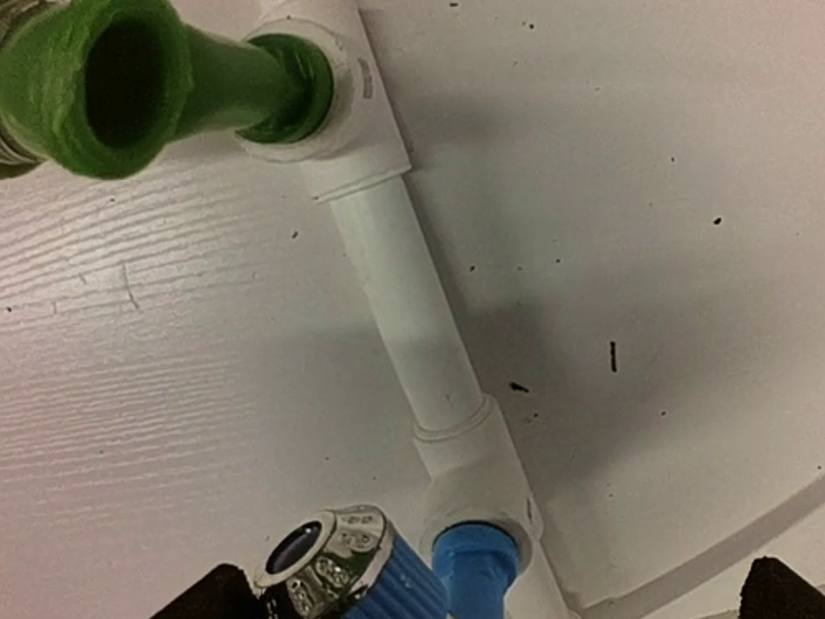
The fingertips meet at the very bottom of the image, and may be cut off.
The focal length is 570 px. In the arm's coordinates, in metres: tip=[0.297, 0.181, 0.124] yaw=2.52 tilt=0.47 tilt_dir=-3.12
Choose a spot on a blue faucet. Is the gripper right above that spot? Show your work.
Blue faucet: pixel (372, 618)
Where the gripper would land: (379, 391)
Gap right in the picture ≈ -0.025 m
Gap up in the picture ≈ -0.002 m
Picture right, in the arm's axes = (cos(yaw), sin(yaw)) = (cos(2.52), sin(2.52)) = (-0.813, 0.582)
Picture up, in the arm's axes = (-sin(yaw), cos(yaw)) = (-0.582, -0.813)
Move = gap right * picture right + gap up * picture up = -0.025 * (-0.813, 0.582) + (-0.002) * (-0.582, -0.813) = (0.021, -0.013) m
Goal = tip + move = (0.297, 0.181) + (0.021, -0.013) = (0.318, 0.168) m
Length of the move = sqrt(0.021^2 + (-0.013)^2) = 0.025 m
Lined up (within 0.02 m)? 0.025 >= 0.02, so no
